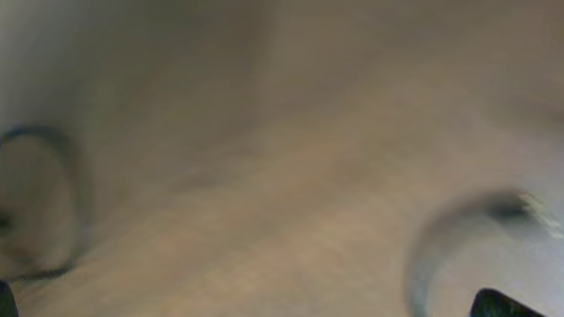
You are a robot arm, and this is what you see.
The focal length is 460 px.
the woodgrain table at (294, 107) depth value = 36cm
the point at (341, 267) depth estimate = 35cm
viewer distance to the point at (159, 44) = 41cm
